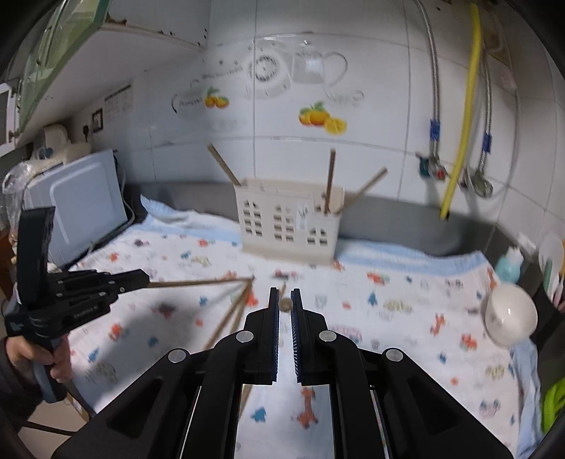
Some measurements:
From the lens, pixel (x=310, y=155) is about 0.436 metres away.
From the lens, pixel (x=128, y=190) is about 0.583 metres away.
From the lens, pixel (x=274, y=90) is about 0.380 metres away.
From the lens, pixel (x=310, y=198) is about 0.343 metres away.
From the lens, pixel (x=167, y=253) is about 0.435 metres away.
